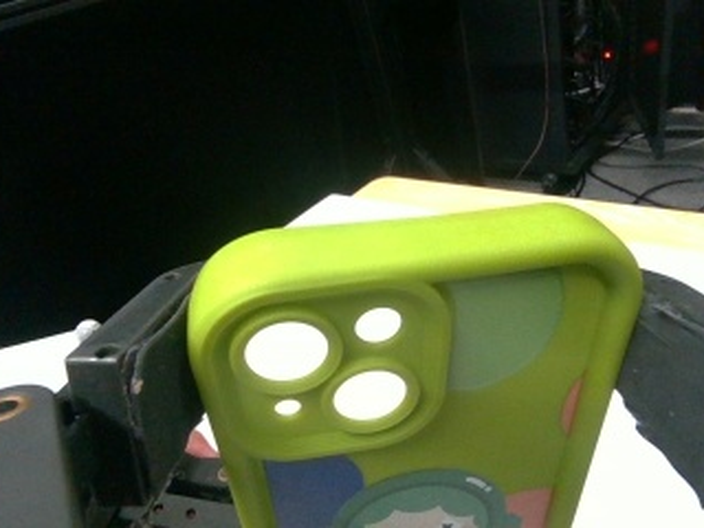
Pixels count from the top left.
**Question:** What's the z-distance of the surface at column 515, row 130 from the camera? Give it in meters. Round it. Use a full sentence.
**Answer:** The surface at column 515, row 130 appears at a camera distance of 1.5 meters.

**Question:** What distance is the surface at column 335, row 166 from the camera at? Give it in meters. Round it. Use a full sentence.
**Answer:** Looking through the camera, the surface at column 335, row 166 is about 1.5 meters away.

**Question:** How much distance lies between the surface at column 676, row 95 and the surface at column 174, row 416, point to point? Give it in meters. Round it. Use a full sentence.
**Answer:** The surface at column 174, row 416 lies at a distance from the surface at column 676, row 95 of about 2.3 meters.

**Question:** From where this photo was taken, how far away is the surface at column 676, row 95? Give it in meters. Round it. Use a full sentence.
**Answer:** The distance between the camera and the surface at column 676, row 95 comes out to 1.9 meters.

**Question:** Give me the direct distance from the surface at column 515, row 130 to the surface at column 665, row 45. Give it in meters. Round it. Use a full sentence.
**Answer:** The surface at column 665, row 45 lies at a distance from the surface at column 515, row 130 of about 0.5 meters.

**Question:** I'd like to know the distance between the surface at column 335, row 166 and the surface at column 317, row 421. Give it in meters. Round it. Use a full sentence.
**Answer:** From the surface at column 335, row 166 to the surface at column 317, row 421 it is 1.5 meters.

